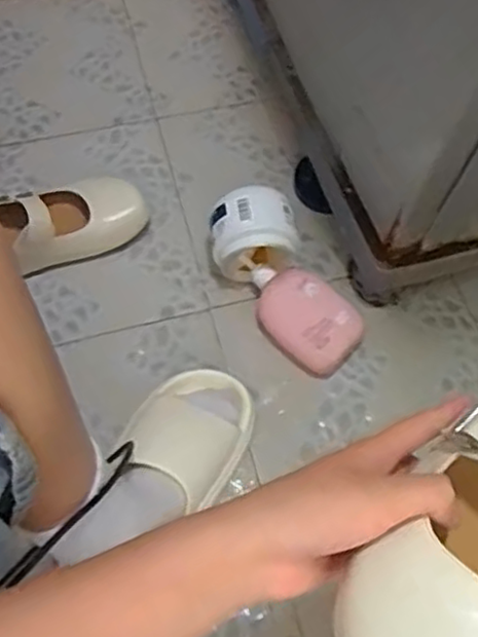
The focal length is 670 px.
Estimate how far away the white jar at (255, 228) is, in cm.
79.4
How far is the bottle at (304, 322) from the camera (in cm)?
77.9
